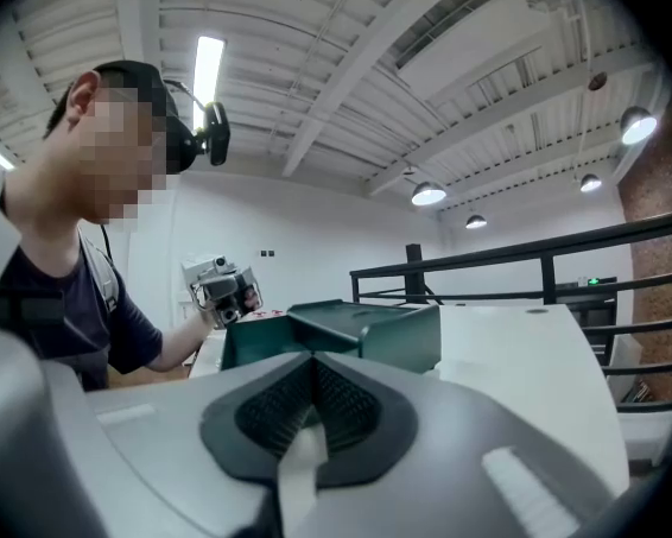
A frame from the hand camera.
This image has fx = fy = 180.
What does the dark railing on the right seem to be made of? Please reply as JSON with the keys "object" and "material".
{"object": "railing", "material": "metal"}
i need the depth for the box located at column 285, row 339
~0.42 m
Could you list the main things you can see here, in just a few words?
Person with headgear, grippers, green container, white table, railing, ceiling lights
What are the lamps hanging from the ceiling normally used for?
They are used to light up the room.
Between the box located at column 285, row 339 and the spot at pixel column 248, row 290, what's the distance?
~0.18 m
